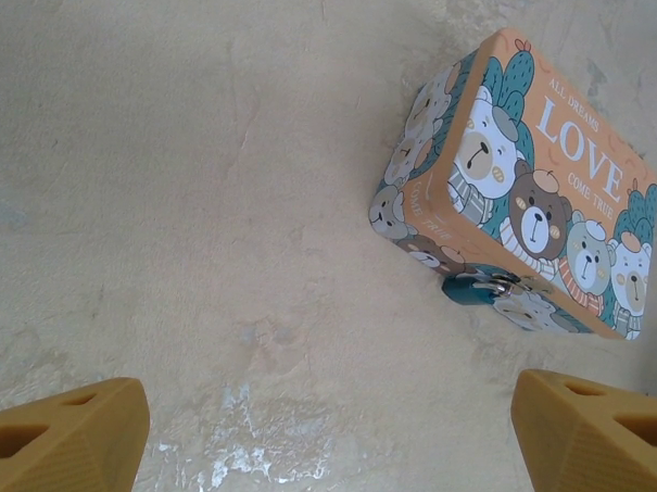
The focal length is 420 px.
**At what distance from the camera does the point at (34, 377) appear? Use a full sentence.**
The range from the camera to the point at (34, 377) is 17.8 cm.

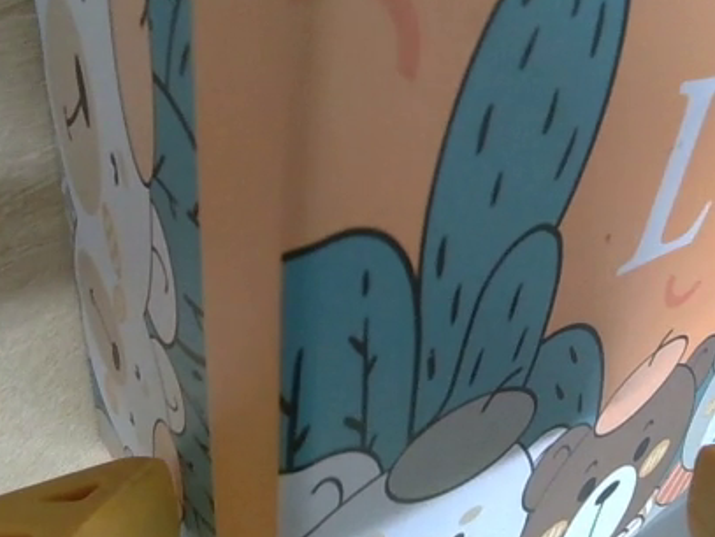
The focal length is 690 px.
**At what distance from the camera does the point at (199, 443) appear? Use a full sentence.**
The range from the camera to the point at (199, 443) is 8.2 cm.

